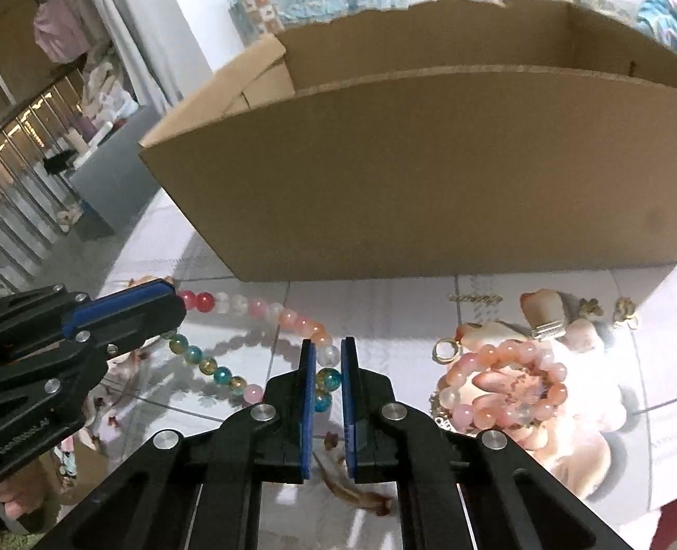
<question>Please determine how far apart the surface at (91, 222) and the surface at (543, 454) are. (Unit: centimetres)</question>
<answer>Around 219.3 cm.</answer>
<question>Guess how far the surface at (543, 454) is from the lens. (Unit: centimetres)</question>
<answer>Around 10.9 cm.</answer>
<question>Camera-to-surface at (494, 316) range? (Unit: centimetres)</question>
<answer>Around 15.8 cm.</answer>
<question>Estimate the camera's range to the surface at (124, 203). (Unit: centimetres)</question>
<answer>Around 126.4 cm.</answer>
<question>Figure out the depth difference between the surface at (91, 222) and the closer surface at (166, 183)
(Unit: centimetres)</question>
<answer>Around 138.5 cm.</answer>
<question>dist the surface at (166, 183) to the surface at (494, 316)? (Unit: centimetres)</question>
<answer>Around 18.8 cm.</answer>
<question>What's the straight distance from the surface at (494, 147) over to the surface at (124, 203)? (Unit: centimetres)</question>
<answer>Around 162.0 cm.</answer>
